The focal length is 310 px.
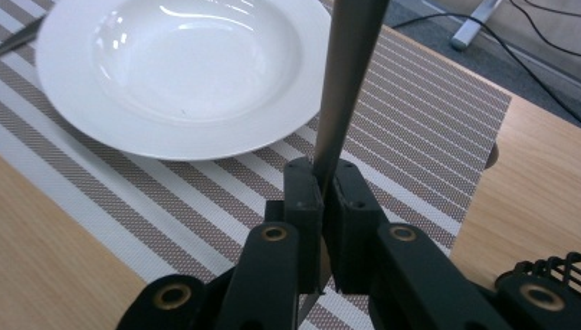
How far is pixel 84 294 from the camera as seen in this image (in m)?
0.17

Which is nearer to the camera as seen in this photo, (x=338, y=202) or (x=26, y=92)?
(x=338, y=202)

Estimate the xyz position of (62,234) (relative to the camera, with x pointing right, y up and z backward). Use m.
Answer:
(-0.136, -0.041, -0.185)

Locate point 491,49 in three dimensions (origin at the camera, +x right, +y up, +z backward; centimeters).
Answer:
(87.2, 50.0, -135.0)

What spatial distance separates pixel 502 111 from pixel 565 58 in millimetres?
1567

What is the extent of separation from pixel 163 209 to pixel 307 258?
0.15 metres

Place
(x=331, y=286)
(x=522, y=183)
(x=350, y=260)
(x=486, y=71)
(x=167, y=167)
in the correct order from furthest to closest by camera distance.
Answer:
(x=486, y=71) → (x=522, y=183) → (x=167, y=167) → (x=331, y=286) → (x=350, y=260)

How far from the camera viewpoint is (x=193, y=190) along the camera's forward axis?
0.681 ft

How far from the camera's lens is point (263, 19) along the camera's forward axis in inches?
10.56

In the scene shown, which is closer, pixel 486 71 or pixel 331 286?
pixel 331 286

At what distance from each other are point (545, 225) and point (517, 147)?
2.65 inches

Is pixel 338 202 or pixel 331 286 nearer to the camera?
pixel 338 202

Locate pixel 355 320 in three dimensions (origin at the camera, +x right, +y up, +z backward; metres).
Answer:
(0.038, -0.091, -0.182)

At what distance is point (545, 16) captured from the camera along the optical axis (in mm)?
1515

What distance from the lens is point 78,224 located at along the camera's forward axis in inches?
7.44

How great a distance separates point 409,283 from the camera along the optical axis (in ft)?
0.19

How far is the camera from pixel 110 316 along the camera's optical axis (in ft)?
0.55

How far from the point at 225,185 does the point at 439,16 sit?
1.63 m

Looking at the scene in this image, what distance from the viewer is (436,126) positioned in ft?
0.85

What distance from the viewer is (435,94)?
27.8cm

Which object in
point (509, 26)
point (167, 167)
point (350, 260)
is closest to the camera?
point (350, 260)

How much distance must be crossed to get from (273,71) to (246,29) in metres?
0.05

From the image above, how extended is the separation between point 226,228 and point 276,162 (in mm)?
59
